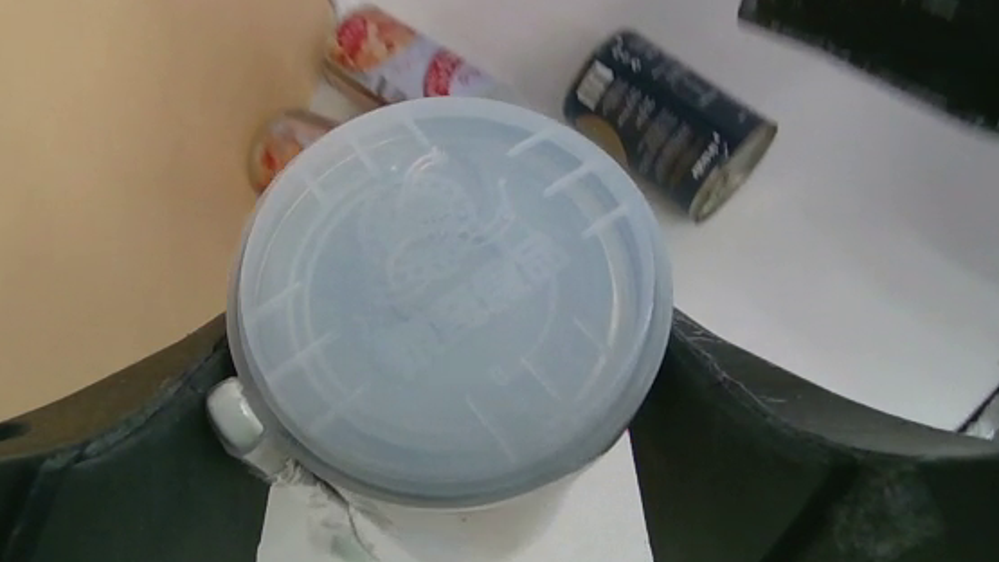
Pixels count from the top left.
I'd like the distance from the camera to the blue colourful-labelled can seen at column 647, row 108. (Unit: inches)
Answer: 16.0 in
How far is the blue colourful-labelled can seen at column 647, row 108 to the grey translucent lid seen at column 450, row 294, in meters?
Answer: 0.334 m
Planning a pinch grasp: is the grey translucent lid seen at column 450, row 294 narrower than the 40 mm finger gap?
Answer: No
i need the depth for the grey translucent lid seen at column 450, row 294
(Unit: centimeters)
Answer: 9.8 cm
